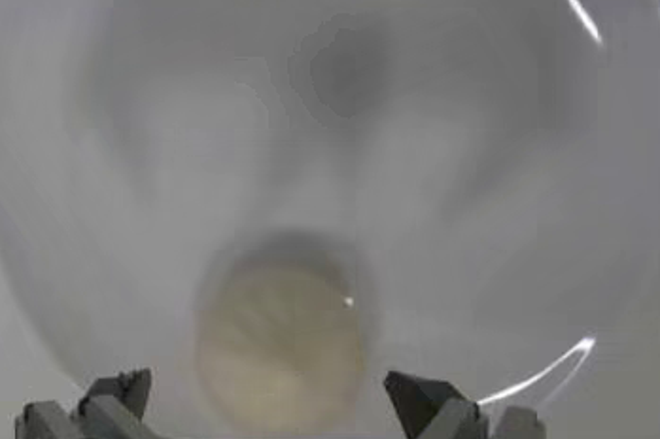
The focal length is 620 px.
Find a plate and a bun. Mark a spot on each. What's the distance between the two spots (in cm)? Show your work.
Plate: pixel (424, 133), depth ≈ 29.8 cm
Bun: pixel (284, 347), depth ≈ 30.9 cm
Gap in the image plane ≈ 12.4 cm
Depth gap = 30.9 - 29.8 = 1.1 cm
Total distance = √(gap in the image plane² + depth gap²) = √(12.4² + 1.1²) = 12.4 cm
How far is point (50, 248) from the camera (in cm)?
29.4
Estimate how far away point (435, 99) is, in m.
0.296
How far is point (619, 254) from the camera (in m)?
0.308
